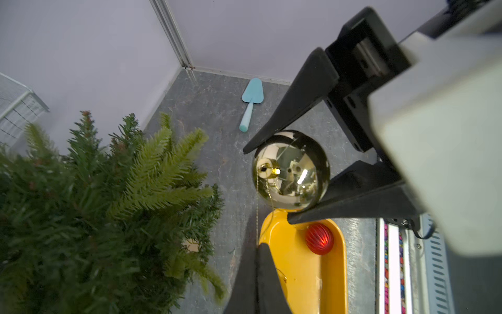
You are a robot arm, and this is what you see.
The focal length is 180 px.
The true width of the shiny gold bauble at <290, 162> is 5cm.
